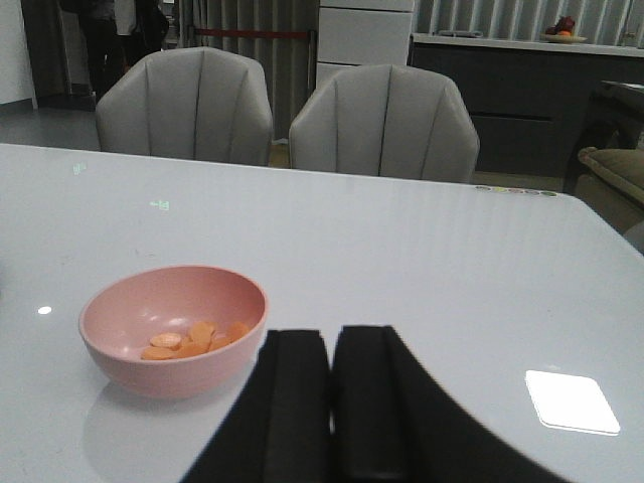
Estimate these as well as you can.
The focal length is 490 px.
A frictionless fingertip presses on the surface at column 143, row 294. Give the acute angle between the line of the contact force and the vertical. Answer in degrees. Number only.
58
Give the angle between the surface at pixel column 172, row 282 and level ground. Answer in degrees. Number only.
54
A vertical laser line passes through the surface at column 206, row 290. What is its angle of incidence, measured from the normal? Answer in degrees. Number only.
65
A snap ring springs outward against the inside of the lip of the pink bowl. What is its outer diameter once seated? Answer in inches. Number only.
5
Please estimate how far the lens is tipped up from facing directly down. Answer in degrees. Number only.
65
